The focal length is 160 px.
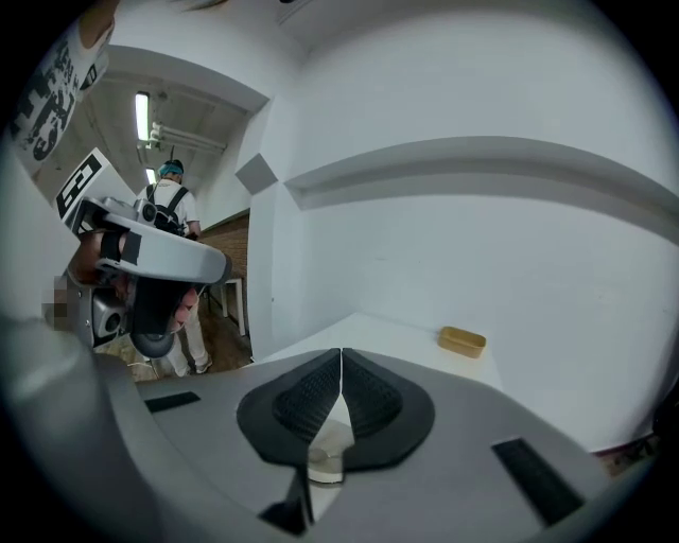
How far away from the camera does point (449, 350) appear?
1.582 feet

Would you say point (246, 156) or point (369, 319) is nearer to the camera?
point (369, 319)

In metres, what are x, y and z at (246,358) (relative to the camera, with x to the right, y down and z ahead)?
(-1.102, 1.051, 1.560)

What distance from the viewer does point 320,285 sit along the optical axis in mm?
1019

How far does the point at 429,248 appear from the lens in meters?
0.645

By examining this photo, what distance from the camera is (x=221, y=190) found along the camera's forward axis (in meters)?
2.152

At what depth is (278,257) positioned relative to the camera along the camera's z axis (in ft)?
3.386

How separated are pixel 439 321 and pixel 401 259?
33.1cm

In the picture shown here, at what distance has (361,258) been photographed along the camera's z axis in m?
0.843

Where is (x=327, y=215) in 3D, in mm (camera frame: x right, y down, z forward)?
(-89, -334, 976)

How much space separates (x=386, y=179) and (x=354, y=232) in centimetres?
32.7

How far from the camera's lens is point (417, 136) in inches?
19.24

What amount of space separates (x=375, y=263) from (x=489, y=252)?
51.5cm

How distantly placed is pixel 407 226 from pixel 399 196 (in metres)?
0.157

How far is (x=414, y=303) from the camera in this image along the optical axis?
0.685m

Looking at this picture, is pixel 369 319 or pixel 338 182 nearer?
pixel 369 319

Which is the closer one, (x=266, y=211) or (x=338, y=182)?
(x=338, y=182)
